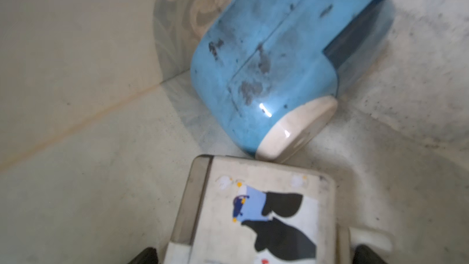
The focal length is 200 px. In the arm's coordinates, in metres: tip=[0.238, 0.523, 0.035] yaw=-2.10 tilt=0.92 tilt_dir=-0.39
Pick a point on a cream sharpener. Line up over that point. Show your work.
Cream sharpener: pixel (252, 226)
Where the gripper would land: (253, 263)
Offset right in the image ~ 0.005 m
Offset up in the image ~ 0.012 m
Image right, in the arm's axes = (cos(yaw), sin(yaw)) = (cos(-2.10), sin(-2.10)) = (-0.505, -0.863)
Image up, in the arm's axes = (-sin(yaw), cos(yaw)) = (0.863, -0.505)
Move = offset right * image right + offset up * image up = 0.005 * (-0.505, -0.863) + 0.012 * (0.863, -0.505) = (0.008, -0.010) m
Target = tip + move = (0.238, 0.523) + (0.008, -0.010) = (0.246, 0.513) m
Length of the move = sqrt(0.008**2 + (-0.010)**2) = 0.013 m
Lined up before moving (within 0.02 m)? 0.013 < 0.02, so yes
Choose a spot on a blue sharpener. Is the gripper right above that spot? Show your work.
Blue sharpener: pixel (266, 66)
Where the gripper would land: (253, 263)
Offset right in the image ~ 0.013 m
Offset up in the image ~ 0.067 m
Image right, in the arm's axes = (cos(yaw), sin(yaw)) = (cos(-2.10), sin(-2.10)) = (-0.505, -0.863)
Image up, in the arm's axes = (-sin(yaw), cos(yaw)) = (0.863, -0.505)
Move = offset right * image right + offset up * image up = 0.013 * (-0.505, -0.863) + 0.067 * (0.863, -0.505) = (0.051, -0.045) m
Target = tip + move = (0.238, 0.523) + (0.051, -0.045) = (0.289, 0.478) m
Length of the move = sqrt(0.051**2 + (-0.045)**2) = 0.068 m
Lined up (within 0.02 m)? 0.068 >= 0.02, so no
